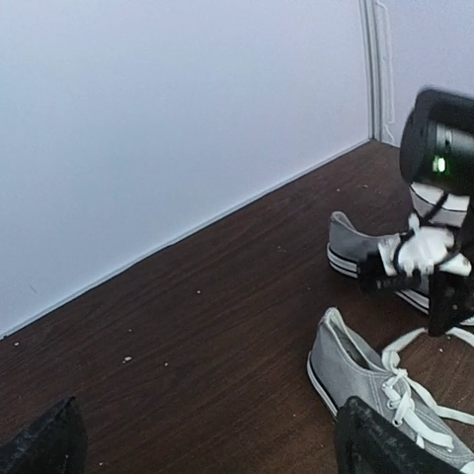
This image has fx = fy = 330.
**If the gripper were to line up with the shoe at (351, 246), would it shift left or right?
Options: right | left**
right

**Would the shoe at (351, 246) remain out ahead of the end effector after it moves 100 millimetres forward?
Options: No | Yes**
Yes

